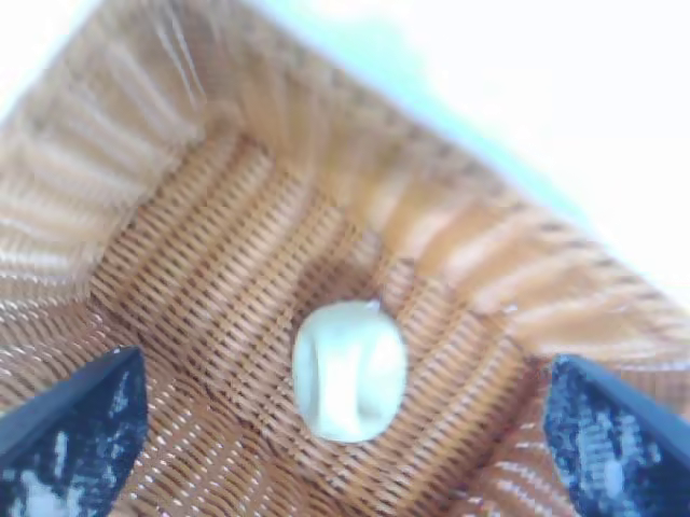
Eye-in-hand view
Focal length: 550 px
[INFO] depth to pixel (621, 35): 28.1 cm
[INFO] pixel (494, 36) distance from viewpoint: 28.2 cm
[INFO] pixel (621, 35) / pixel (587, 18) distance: 1.9 cm
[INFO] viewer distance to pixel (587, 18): 28.2 cm
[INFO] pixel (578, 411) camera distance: 10.8 cm
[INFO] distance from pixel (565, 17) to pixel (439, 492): 24.0 cm
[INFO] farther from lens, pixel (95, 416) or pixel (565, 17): pixel (565, 17)
